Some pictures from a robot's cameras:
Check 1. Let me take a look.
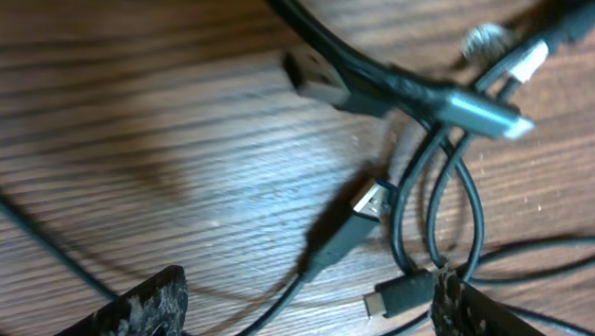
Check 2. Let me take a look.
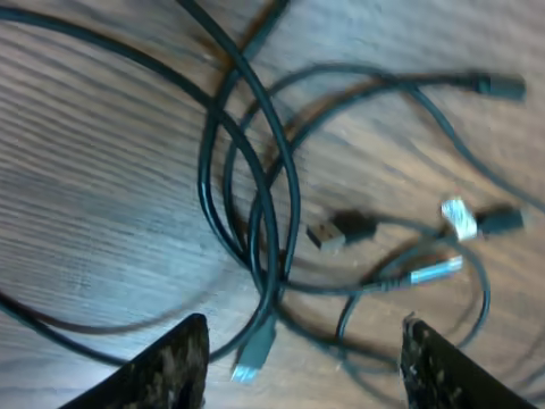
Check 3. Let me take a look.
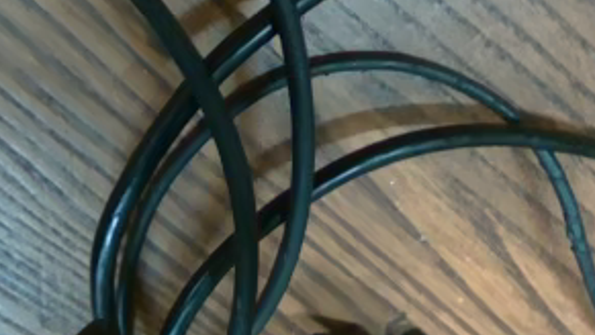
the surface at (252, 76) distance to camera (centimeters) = 13
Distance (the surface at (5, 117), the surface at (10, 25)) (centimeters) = 2
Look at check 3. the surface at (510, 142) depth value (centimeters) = 15
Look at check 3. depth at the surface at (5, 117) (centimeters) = 12
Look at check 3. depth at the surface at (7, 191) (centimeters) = 13
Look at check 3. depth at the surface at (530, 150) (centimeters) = 16
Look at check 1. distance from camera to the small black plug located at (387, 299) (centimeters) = 14
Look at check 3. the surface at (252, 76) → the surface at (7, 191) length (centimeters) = 5
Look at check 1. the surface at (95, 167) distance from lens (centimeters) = 10
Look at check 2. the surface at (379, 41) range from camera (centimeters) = 14
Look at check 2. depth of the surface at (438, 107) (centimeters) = 16
